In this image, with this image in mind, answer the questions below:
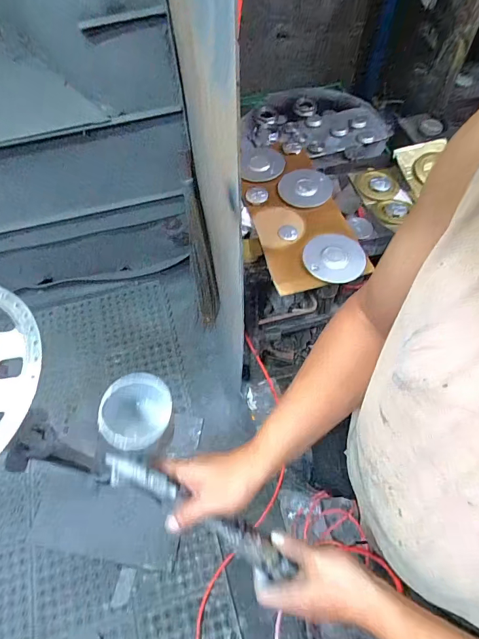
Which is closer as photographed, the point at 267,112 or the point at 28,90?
the point at 28,90

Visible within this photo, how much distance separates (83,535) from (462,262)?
4.664ft

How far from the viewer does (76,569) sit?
121.4cm

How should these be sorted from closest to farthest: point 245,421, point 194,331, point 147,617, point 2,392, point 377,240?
point 2,392
point 377,240
point 147,617
point 245,421
point 194,331

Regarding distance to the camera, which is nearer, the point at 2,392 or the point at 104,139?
the point at 2,392

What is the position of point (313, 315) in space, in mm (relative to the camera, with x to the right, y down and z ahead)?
(233, -11, 1180)

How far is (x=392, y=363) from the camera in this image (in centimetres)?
31.7

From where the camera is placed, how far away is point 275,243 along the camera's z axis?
3.137 ft

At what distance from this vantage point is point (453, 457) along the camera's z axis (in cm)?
27.6

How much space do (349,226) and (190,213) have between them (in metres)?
0.672

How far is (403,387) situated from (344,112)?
1.491 meters

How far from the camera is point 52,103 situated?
47.63 inches

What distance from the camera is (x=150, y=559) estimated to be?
121.8 centimetres

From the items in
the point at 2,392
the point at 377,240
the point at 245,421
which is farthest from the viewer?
the point at 245,421

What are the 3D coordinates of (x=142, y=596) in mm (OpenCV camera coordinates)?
(-301, 865, 1175)

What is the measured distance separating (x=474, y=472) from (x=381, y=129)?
1.435m

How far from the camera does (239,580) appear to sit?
1175mm

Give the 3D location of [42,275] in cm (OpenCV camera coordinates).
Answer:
(-84.0, -18.9, 160.9)

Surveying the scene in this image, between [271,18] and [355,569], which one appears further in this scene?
[271,18]

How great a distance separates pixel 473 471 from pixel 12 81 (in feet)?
5.157

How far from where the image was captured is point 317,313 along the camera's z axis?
1.177 metres

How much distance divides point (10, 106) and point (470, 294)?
1569mm

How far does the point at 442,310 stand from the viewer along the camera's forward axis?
0.261 m
